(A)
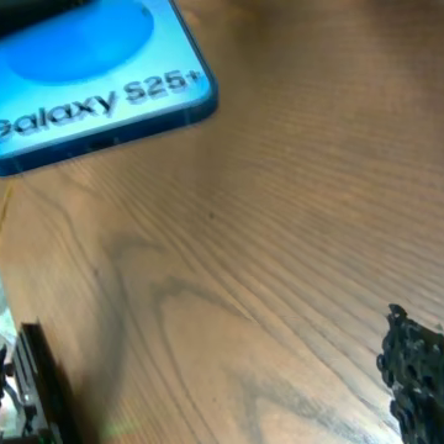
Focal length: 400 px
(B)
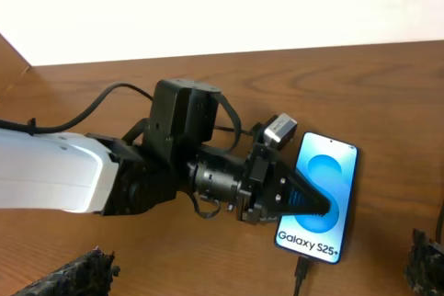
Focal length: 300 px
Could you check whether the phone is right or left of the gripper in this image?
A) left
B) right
B
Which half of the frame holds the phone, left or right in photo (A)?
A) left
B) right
A
